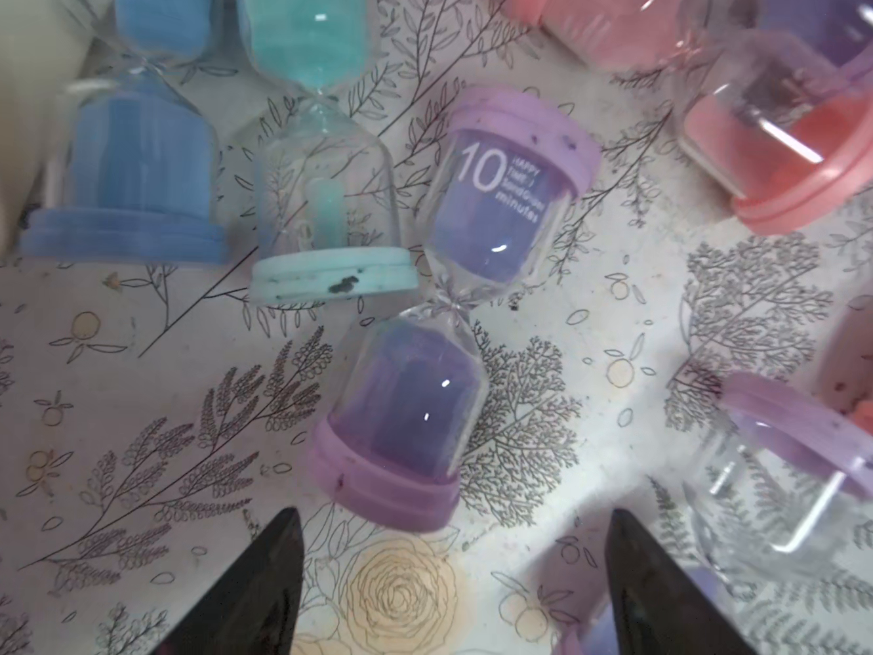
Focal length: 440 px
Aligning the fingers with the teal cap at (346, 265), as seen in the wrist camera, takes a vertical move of 4.4cm up.
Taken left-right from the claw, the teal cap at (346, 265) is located 2.7cm left.
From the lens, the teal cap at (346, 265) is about 10.3cm away.
